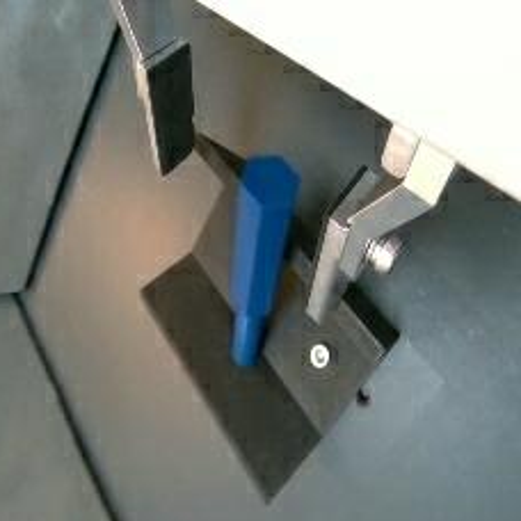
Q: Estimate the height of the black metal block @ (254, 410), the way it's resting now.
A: It stands 36 mm high.
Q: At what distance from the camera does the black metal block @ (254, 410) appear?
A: The camera is 197 mm from the black metal block @ (254, 410).
